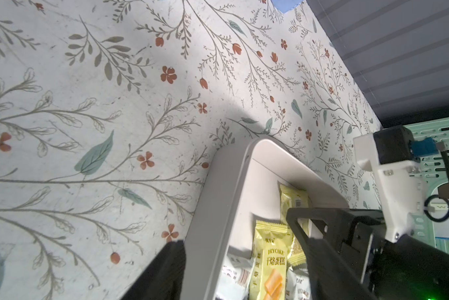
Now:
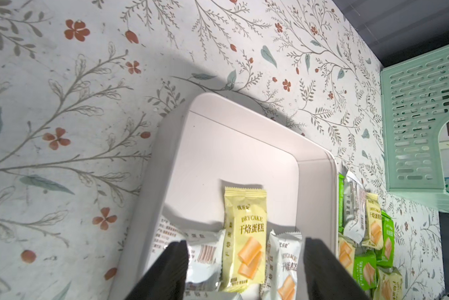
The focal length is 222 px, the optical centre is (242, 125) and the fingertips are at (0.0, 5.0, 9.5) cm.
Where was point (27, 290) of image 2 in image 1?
[110, 288]
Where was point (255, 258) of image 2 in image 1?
[276, 289]
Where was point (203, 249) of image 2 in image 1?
[242, 272]
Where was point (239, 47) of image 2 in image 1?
[276, 99]
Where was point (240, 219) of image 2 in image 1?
[267, 251]
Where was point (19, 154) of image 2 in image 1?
[120, 169]
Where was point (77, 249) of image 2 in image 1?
[148, 258]
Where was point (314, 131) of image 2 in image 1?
[327, 178]
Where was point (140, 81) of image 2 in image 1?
[206, 120]
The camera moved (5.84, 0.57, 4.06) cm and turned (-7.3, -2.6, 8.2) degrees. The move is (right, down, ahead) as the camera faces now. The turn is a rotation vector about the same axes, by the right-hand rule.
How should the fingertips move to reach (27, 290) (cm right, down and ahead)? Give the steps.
In image 1: (110, 288)
Lens distortion: small
Without the rotation = (110, 288) rotated by (7.3, 2.6, -8.2) degrees = (153, 259)
Shift in x = 153 - 27 = 126 px
Pixels from centre = 153 - 242 = -89 px
Depth = (focal length × move right - pixels from centre × move ahead) / shift = (222 × 5.84 - (-89) × 4.06) / 126 = (1296.48 - (-361.34)) / 126 = 1657.82 / 126 = 13.2 cm
Right of the camera ≈ -12.9 cm
Down from the camera ≈ 9.2 cm
Offset = (right, down, depth) - fingertips = (-12.9, 9.2, 13.2) - (0.0, 5.0, 9.5) = (-12.9, 4.2, 3.7) cm
Between the fingers? no
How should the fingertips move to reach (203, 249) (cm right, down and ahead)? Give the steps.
In image 1: (242, 272)
Lens distortion: small
Without the rotation = (242, 272) rotated by (7.3, 2.6, -8.2) degrees = (269, 233)
Shift in x = 269 - 203 = 66 px
Pixels from centre = 269 - 242 = 27 px
Depth = (focal length × move right - pixels from centre × move ahead) / shift = (222 × 5.84 - 27 × 4.06) / 66 = (1296.48 - 109.62) / 66 = 1186.86 / 66 = 18.0 cm
Right of the camera ≈ -3.2 cm
Down from the camera ≈ 9.4 cm
Offset = (right, down, depth) - fingertips = (-3.2, 9.4, 18.0) - (0.0, 5.0, 9.5) = (-3.2, 4.4, 8.5) cm
Between the fingers? no
